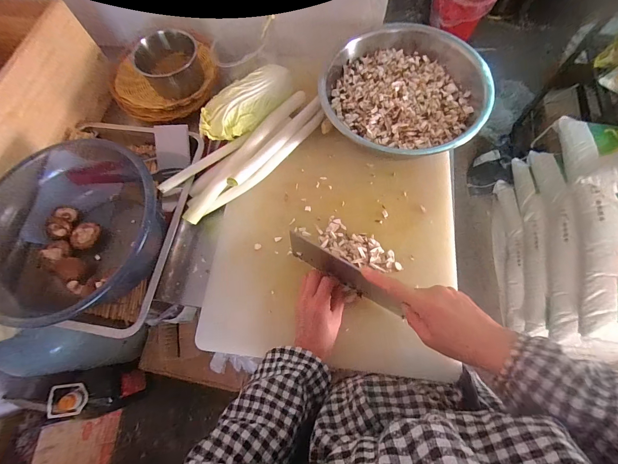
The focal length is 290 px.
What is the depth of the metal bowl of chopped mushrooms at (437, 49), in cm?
56.1
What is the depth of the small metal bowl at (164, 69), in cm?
61.5
